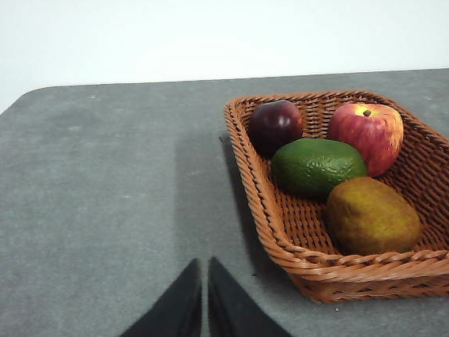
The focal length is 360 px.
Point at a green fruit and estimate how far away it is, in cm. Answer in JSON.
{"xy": [308, 166], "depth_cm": 31.3}
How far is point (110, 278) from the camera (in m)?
0.278
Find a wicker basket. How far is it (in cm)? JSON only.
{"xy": [308, 239], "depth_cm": 29.6}
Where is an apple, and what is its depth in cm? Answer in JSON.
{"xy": [370, 126], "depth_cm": 33.2}
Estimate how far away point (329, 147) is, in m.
0.319
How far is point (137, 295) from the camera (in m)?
0.263
